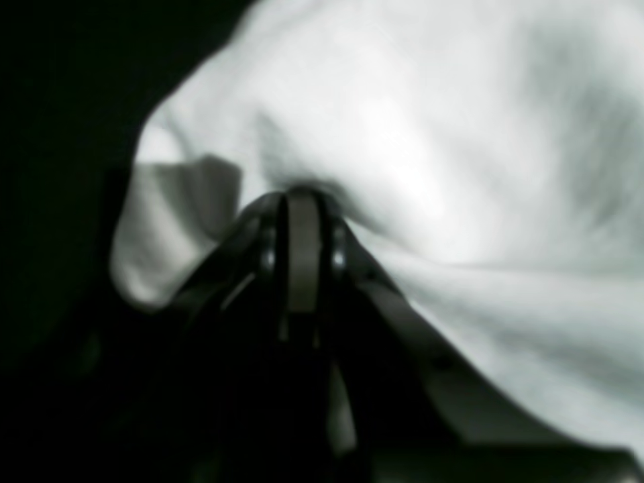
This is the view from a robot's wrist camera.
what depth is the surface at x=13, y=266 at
13.2cm
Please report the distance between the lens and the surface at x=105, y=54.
13.5cm
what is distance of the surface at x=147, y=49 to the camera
13.8cm
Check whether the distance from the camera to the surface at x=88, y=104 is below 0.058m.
no
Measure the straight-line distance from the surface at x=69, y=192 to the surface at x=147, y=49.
6.4cm
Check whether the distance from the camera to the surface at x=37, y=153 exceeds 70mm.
yes
